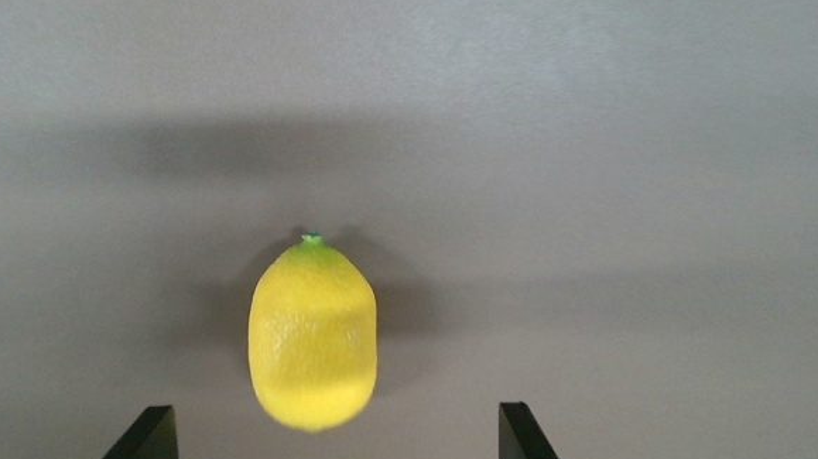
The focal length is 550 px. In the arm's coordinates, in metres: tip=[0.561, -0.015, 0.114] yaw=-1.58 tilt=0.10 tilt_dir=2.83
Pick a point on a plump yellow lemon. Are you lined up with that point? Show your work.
Plump yellow lemon: at (312, 343)
Where the gripper would land: (352, 320)
Gap right in the picture ≈ -0.016 m
Gap up in the picture ≈ -0.007 m
Picture right, in the arm's axes = (cos(yaw), sin(yaw)) = (cos(-1.58), sin(-1.58)) = (-0.009, -1.000)
Picture up, in the arm's axes = (-sin(yaw), cos(yaw)) = (1.000, -0.009)
Move = gap right * picture right + gap up * picture up = -0.016 * (-0.009, -1.000) + (-0.007) * (1.000, -0.009) = (-0.007, 0.016) m
New position = tip + move = (0.561, -0.015) + (-0.007, 0.016) = (0.554, 0.001) m
Distance to move = sqrt((-0.007)^2 + 0.016^2) = 0.017 m
Lined up (within 0.02 m)? 0.017 < 0.02, so yes
